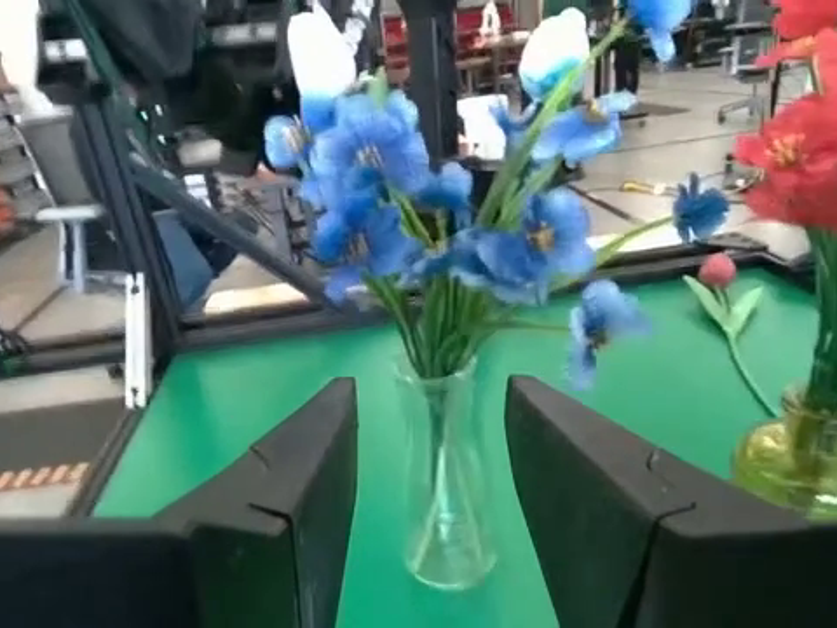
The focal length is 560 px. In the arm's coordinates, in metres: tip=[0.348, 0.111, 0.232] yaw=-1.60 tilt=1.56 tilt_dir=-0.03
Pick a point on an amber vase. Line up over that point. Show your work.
Amber vase: pixel (809, 464)
Spot straight below the gripper: below the image
Error right in the image ≈ 0.173 m
Error up in the image ≈ 0.118 m
Image right, in the arm's axes = (cos(yaw), sin(yaw)) = (cos(-1.60), sin(-1.60)) = (-0.029, -1.000)
Image up, in the arm's axes = (-sin(yaw), cos(yaw)) = (1.000, -0.029)
Move = error right × image right + error up × image up = 0.173 × (-0.029, -1.000) + 0.118 × (1.000, -0.029) = (0.113, -0.176) m
Goal = tip + move = (0.348, 0.111) + (0.113, -0.176) = (0.461, -0.065) m
Length of the move = √(0.113² + (-0.176)²) = 0.209 m
Lined up before the move (within 0.02 m)? 0.209 ≥ 0.02, so no
